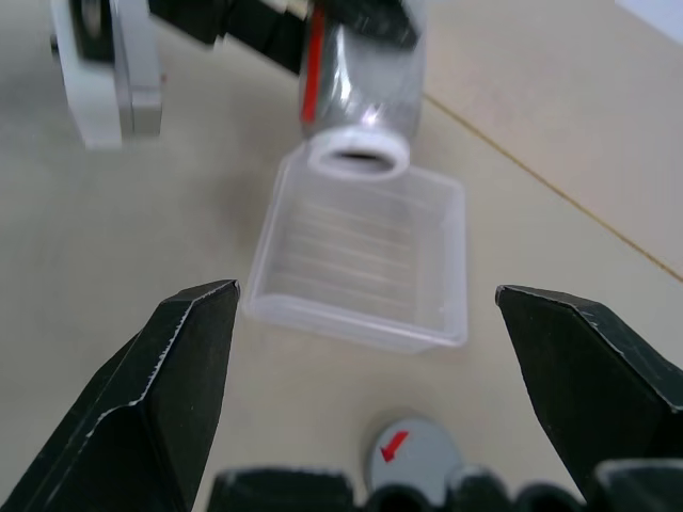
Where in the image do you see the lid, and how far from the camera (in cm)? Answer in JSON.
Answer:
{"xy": [415, 458], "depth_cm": 21.8}

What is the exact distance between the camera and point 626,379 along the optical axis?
2.44 inches

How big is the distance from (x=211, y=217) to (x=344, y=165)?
91 millimetres

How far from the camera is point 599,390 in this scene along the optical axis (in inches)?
2.65

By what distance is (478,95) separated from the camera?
0.385m

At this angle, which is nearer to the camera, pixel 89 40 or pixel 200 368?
pixel 200 368

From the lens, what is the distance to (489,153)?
0.353m

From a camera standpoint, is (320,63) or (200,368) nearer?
(200,368)

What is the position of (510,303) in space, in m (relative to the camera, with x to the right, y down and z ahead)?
(0.040, 0.011, 0.097)

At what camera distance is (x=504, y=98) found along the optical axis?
0.395 meters

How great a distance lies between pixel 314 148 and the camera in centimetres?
18.5

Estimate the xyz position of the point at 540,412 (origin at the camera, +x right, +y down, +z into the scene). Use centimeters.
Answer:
(4.1, 3.2, 8.4)

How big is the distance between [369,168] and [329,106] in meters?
0.036

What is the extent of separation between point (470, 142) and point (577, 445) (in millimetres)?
314

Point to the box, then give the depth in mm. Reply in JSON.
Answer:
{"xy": [368, 261], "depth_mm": 268}

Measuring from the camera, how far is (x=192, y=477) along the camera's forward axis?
71 millimetres

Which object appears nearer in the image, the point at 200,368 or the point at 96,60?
the point at 200,368

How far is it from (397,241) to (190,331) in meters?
0.222

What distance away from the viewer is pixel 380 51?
178 mm
